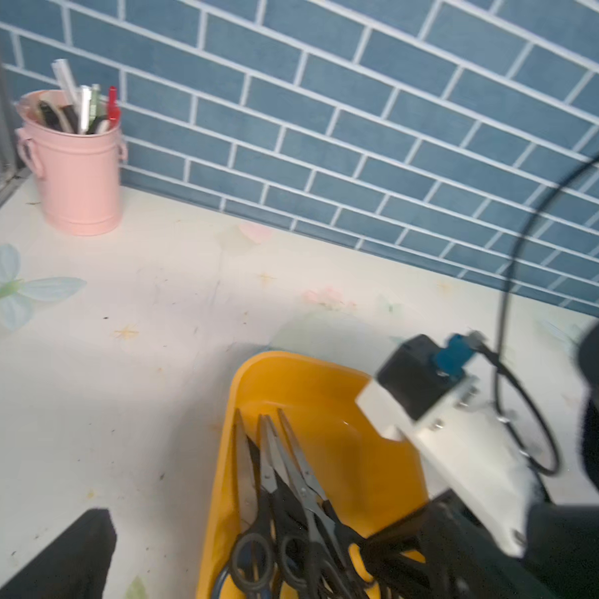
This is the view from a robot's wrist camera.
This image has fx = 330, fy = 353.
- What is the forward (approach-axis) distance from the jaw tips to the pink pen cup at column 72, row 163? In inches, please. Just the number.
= 13.0
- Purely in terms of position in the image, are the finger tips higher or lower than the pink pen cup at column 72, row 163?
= lower
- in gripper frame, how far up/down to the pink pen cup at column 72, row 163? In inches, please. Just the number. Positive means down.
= -2.6
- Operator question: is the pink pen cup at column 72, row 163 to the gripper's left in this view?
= yes
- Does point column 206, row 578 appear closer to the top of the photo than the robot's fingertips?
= no
